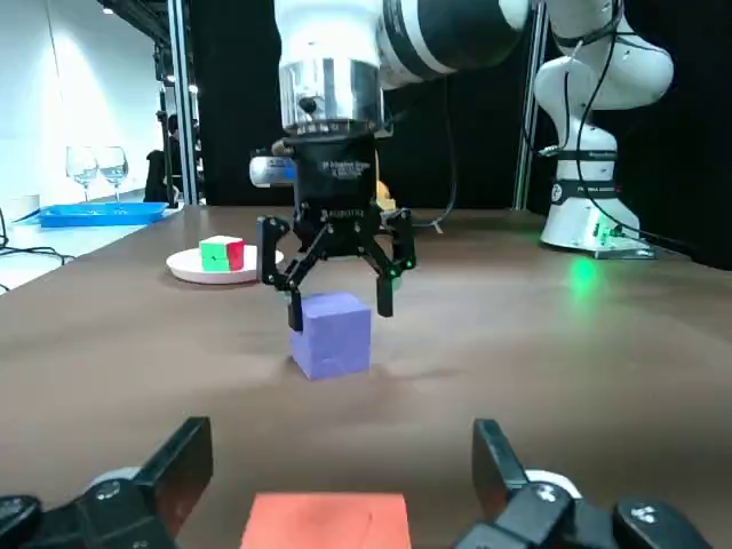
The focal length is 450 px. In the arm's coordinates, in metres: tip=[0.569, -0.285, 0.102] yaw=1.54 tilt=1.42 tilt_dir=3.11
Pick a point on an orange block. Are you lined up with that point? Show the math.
Orange block: at (286, 520)
Where the gripper would land if it went straight down: (346, 523)
Error right in the picture ≈ -0.023 m
Error up in the picture ≈ 0.000 m
Picture right, in the arm's axes = (cos(yaw), sin(yaw)) = (cos(1.54), sin(1.54)) = (0.031, 1.000)
Picture up, in the arm's axes = (-sin(yaw), cos(yaw)) = (-1.000, 0.031)
Move = error right × picture right + error up × picture up = -0.023 × (0.031, 1.000) + 0.000 × (-1.000, 0.031) = (-0.001, -0.023) m
Target = tip + move = (0.569, -0.285) + (-0.001, -0.023) = (0.568, -0.308) m
Length of the move = √((-0.001)² + (-0.023)²) = 0.023 m
Lined up (within 0.02 m)? 0.023 ≥ 0.02, so no
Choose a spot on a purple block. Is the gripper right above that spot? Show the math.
Purple block: at (332, 348)
Where the gripper would land if it went straight down: (346, 523)
Error right in the picture ≈ -0.028 m
Error up in the picture ≈ 0.228 m
Picture right, in the arm's axes = (cos(yaw), sin(yaw)) = (cos(1.54), sin(1.54)) = (0.031, 1.000)
Picture up, in the arm's axes = (-sin(yaw), cos(yaw)) = (-1.000, 0.031)
Move = error right × picture right + error up × picture up = -0.028 × (0.031, 1.000) + 0.228 × (-1.000, 0.031) = (-0.229, -0.021) m
Target = tip + move = (0.569, -0.285) + (-0.229, -0.021) = (0.340, -0.306) m
Length of the move = √((-0.229)² + (-0.021)²) = 0.230 m
Lined up (within 0.02 m)? 0.230 ≥ 0.02, so no
